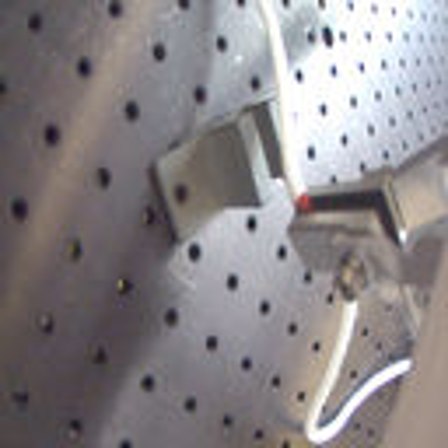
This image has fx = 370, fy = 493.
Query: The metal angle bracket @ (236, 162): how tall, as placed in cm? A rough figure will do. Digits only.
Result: 3
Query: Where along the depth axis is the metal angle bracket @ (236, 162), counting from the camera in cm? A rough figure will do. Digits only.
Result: 15
